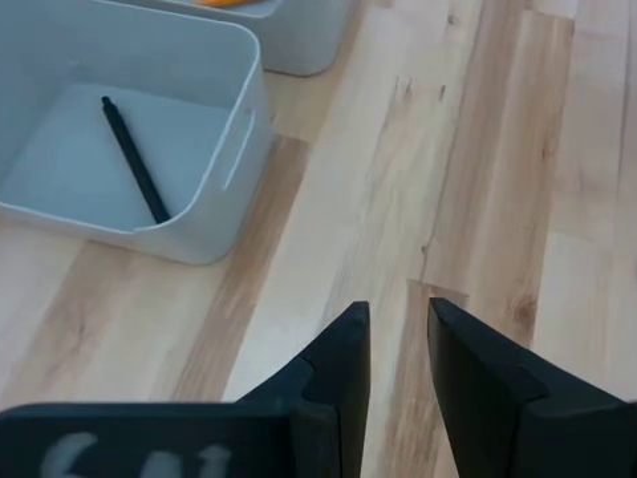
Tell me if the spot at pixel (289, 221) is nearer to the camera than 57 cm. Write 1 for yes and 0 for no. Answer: 1
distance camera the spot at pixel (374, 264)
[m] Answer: ~0.285 m.
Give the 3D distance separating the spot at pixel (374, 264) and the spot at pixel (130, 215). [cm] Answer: ~17.5 cm.
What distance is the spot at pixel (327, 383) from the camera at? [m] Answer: ~0.065 m.
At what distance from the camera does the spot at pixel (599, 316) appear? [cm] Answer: ~25.7 cm.
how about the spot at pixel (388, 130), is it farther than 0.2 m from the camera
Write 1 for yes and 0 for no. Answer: 1
